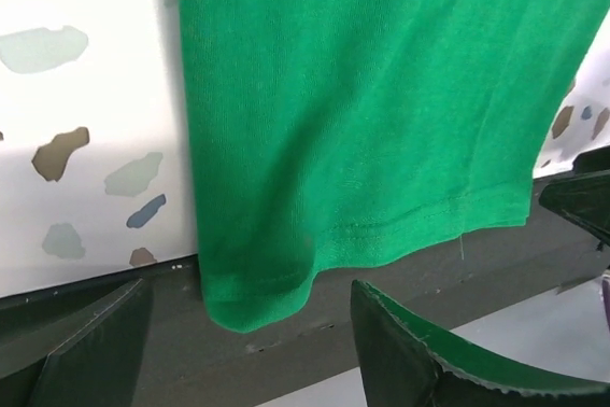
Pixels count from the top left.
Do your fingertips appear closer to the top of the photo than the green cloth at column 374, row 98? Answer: No.
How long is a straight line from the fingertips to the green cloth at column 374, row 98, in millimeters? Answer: That's about 82 millimeters.
